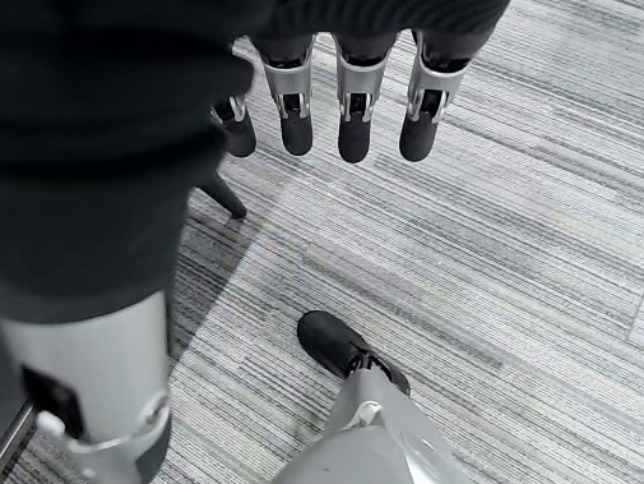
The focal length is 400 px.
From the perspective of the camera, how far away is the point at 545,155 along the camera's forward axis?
0.630 meters

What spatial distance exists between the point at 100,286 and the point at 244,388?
566 mm

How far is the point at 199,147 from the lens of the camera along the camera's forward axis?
69 millimetres

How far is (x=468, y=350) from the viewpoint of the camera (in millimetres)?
564

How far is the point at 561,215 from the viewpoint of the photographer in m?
0.600

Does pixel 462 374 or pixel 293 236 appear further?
pixel 293 236

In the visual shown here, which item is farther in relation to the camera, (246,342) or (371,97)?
(246,342)

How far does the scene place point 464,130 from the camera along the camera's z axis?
66.1cm

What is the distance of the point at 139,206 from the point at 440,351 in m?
0.563

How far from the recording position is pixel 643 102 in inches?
24.86

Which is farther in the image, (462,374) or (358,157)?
(462,374)

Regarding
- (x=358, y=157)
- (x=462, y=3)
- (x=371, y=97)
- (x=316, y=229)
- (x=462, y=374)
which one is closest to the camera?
(x=462, y=3)

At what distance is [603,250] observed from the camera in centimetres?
57.7

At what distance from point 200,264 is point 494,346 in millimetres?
459

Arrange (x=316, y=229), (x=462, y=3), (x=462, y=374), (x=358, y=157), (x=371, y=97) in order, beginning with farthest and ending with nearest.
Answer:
(x=316, y=229)
(x=462, y=374)
(x=358, y=157)
(x=371, y=97)
(x=462, y=3)

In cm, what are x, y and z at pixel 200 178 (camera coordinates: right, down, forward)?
(-2.2, -1.2, 7.5)

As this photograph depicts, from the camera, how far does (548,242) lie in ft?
1.940

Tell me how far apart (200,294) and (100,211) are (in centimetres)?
60.7

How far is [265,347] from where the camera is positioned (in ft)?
1.979

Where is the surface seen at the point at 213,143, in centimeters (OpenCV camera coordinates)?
(-1.9, -1.8, 7.2)

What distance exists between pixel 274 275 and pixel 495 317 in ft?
1.085

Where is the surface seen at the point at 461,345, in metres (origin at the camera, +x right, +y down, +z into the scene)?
(0.196, 0.146, 0.567)
